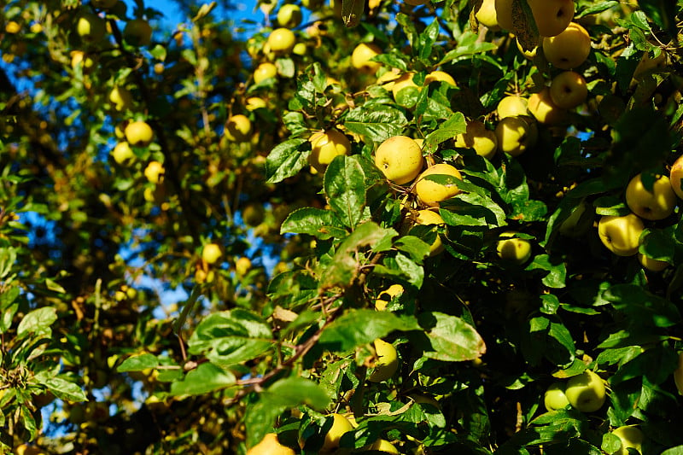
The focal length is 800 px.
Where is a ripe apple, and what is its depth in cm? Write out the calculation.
Position in the image: (650, 198)
Opposite edges: (626, 193), (675, 202)
Size in pixels = √((675 − 626)² + (202 − 193)²) = 50 px
Physical size ≈ 5.9 cm
Distance from the camera = focal length × physical size / size in pixels = 800 × 5.9 / 50 = 94.4 cm
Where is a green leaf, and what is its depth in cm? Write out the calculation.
Position in the image: (363, 330)
Opposite edges: (320, 338), (414, 318)
Size in pixels = √((414 − 320)² + (338 − 318)²) = 96 px
Physical size ≈ 8.7 cm
Distance from the camera = focal length × physical size / size in pixels = 800 × 8.7 / 96 = 72.5 cm
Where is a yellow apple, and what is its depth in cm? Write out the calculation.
Position in the image: (399, 159)
Opposite edges: (382, 142), (417, 176)
Size in pixels = √((417 − 382)² + (176 − 142)²) = 49 px
Physical size ≈ 5.8 cm
Distance from the camera = focal length × physical size / size in pixels = 800 × 5.8 / 49 = 94.7 cm
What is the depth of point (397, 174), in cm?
96.7
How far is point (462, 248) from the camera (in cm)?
97.0
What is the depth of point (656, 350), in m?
0.87
